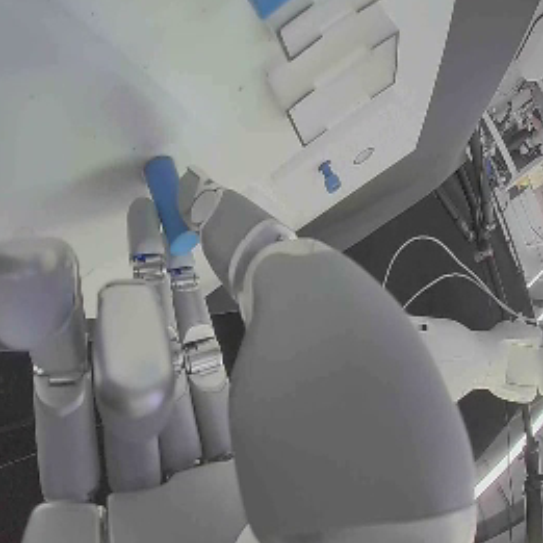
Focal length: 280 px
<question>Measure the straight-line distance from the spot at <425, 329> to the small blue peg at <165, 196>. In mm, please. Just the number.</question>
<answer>365</answer>
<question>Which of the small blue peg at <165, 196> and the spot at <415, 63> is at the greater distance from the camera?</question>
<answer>spot at <415, 63></answer>
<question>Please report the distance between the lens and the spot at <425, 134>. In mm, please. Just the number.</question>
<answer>302</answer>
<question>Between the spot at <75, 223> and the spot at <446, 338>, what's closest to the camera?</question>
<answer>spot at <75, 223></answer>
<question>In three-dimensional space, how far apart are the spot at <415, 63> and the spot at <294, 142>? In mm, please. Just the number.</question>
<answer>104</answer>
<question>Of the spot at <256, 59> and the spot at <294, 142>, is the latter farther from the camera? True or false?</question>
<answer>True.</answer>
